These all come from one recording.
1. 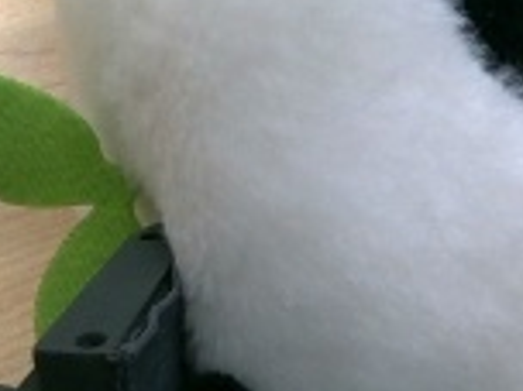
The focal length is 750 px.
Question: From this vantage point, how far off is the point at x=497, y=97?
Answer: Around 82 mm

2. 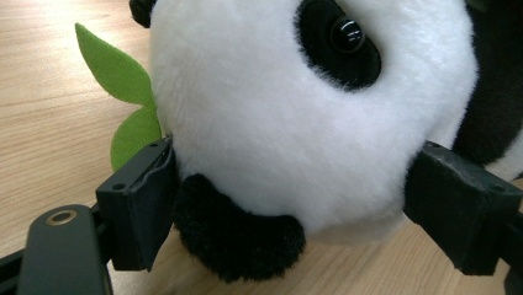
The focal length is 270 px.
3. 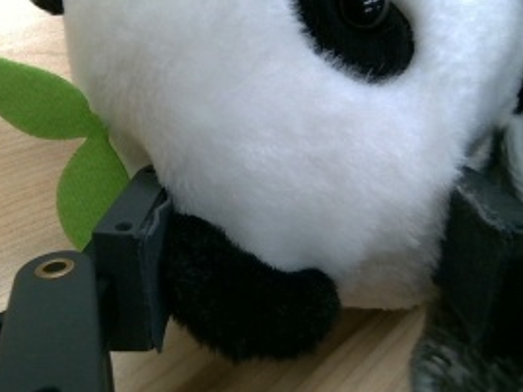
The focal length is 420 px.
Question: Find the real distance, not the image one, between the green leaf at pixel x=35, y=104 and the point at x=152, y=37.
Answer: Around 32 mm

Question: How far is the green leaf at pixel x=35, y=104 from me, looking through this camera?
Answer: Around 96 mm

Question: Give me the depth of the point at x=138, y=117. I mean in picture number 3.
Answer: Around 98 mm

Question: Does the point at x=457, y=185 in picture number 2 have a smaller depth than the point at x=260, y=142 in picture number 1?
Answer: Yep

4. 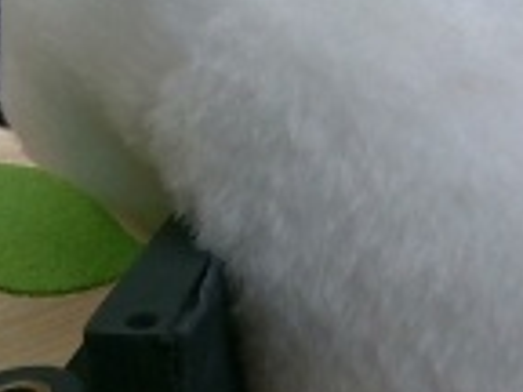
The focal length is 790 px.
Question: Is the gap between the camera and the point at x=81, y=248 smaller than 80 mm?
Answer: Nope

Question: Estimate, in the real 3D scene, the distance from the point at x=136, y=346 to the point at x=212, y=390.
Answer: Around 12 mm

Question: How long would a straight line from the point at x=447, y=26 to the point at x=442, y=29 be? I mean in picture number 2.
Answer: Around 2 mm

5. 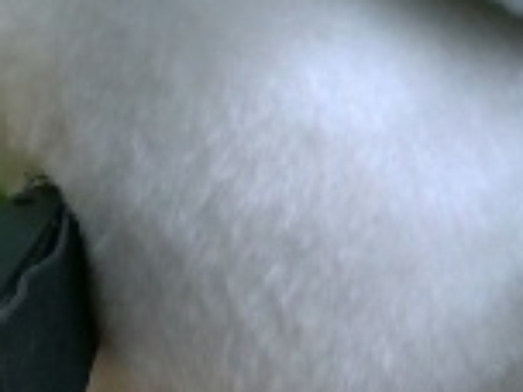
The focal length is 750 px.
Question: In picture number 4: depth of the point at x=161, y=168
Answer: Around 92 mm

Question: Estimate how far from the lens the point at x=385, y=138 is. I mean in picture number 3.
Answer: Around 89 mm

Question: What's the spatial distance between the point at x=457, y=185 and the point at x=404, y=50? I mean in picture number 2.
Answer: Around 41 mm

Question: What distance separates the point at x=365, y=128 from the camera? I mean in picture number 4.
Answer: Around 78 mm

